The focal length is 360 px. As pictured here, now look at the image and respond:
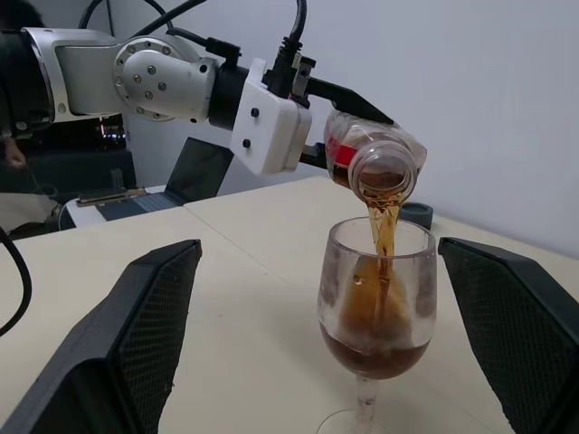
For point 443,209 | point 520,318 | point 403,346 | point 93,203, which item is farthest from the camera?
point 93,203

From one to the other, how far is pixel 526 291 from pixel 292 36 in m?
0.19

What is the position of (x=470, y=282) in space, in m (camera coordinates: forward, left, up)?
(0.087, -0.045, -0.015)

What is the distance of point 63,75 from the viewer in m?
0.23

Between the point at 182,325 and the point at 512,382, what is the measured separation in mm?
70

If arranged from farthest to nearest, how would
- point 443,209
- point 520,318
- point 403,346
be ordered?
point 443,209 → point 403,346 → point 520,318

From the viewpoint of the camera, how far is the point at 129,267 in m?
0.07

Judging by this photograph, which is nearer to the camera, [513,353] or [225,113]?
[513,353]

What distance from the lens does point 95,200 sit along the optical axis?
104.0 cm

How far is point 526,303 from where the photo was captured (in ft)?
0.22

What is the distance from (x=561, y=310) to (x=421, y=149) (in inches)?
5.98

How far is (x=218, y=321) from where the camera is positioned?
390 mm

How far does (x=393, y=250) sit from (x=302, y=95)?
111mm

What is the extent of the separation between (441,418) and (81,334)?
29.8cm

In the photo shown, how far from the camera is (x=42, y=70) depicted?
22.0 centimetres

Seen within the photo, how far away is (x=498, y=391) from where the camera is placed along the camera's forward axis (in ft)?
0.24

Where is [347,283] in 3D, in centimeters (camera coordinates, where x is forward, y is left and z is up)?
(20.6, -3.6, -3.6)

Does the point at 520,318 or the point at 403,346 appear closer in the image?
the point at 520,318

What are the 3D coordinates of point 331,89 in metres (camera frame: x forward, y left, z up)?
(0.229, -0.030, 0.083)

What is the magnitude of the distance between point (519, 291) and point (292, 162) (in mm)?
166

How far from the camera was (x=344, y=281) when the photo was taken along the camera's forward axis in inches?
8.15

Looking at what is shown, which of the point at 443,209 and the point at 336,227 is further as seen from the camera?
the point at 443,209

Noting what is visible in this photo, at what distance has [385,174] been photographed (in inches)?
7.44
